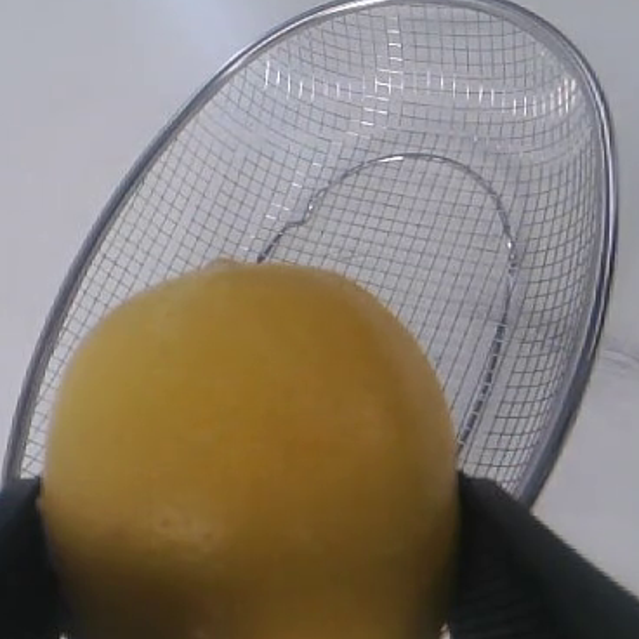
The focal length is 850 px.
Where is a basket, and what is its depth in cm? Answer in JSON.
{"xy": [599, 306], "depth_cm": 27.8}
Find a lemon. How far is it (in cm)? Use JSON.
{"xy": [252, 506], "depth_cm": 9.5}
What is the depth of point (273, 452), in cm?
9.6
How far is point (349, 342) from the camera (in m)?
0.103
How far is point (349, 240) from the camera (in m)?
0.401
